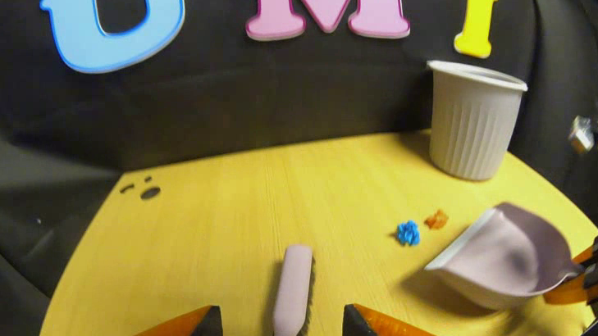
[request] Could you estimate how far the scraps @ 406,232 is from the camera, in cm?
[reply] 37 cm
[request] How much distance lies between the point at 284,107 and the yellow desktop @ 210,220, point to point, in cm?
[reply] 32 cm
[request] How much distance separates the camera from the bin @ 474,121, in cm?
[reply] 45 cm
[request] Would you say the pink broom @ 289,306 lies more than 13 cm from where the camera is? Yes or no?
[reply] Yes
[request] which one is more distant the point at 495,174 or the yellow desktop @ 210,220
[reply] The point at 495,174
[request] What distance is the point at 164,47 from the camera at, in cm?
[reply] 41 cm
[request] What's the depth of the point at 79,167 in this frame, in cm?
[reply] 52 cm
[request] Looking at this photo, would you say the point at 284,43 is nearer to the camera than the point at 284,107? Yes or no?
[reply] Yes
